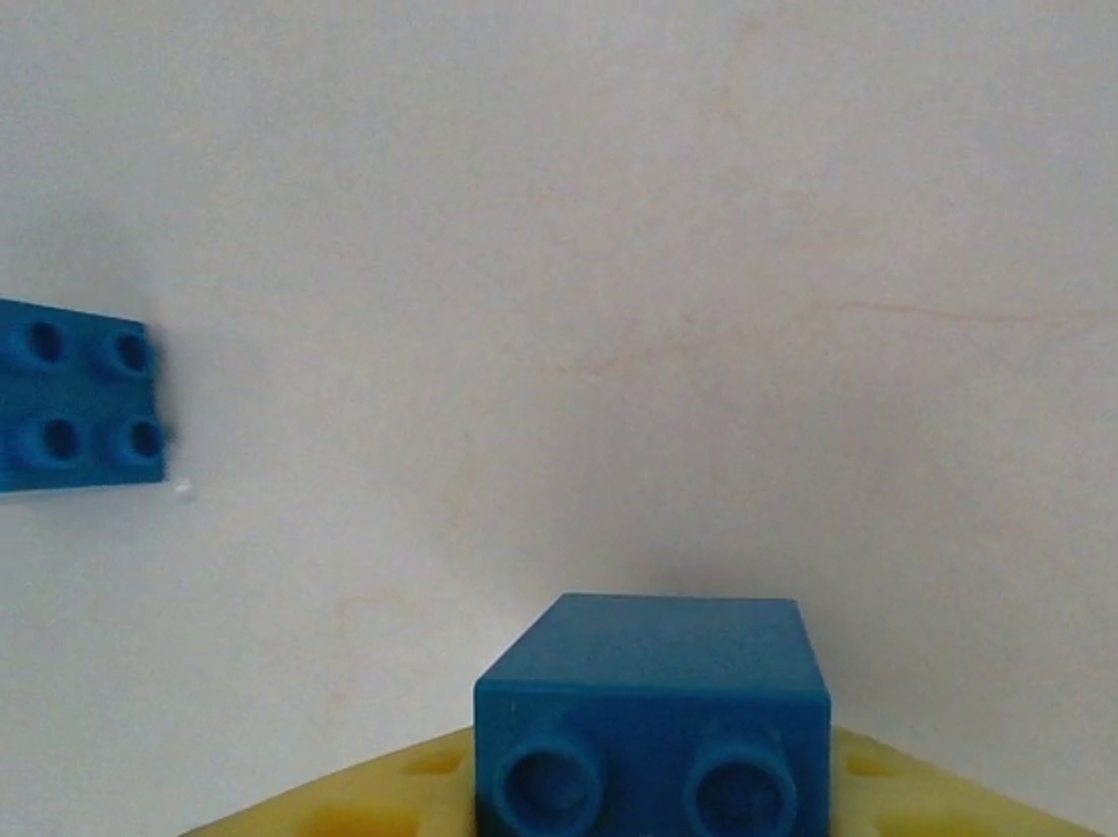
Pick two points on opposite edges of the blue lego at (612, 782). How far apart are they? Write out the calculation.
Actual size ≈ 3.1 cm
Endpoints: (478, 782), (827, 782)
Size in the image = 827 − 478 = 349 px
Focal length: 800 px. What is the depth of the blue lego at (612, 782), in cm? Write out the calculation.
Depth = focal length × actual size / size in the image = 800 × 3.1 / 349 = 7.1 cm
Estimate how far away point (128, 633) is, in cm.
15.8
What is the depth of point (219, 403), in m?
0.149
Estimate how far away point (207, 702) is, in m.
0.154
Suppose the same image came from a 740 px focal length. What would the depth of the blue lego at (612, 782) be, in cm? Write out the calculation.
Depth = focal length × actual size / size in the image = 740 × 3.1 / 349 = 6.6 cm
